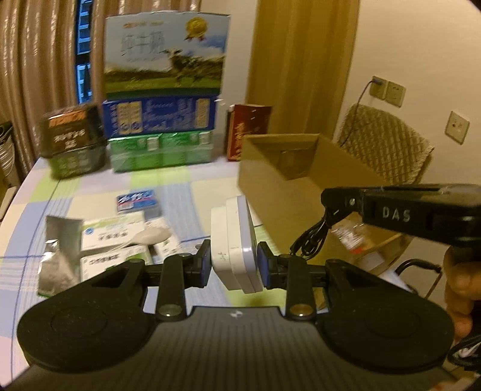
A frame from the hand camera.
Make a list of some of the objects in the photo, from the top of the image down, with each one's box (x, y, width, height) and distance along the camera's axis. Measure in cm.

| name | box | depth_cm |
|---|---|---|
| blue box | [103, 96, 113, 42] | 44.8 |
| black plastic container | [40, 104, 67, 75] | 42.0 |
| woven chair | [337, 105, 97, 80] | 71.5 |
| brown cardboard box | [239, 134, 170, 140] | 32.5 |
| small blue box | [117, 190, 41, 23] | 40.0 |
| silver foil pouch | [38, 216, 45, 81] | 23.3 |

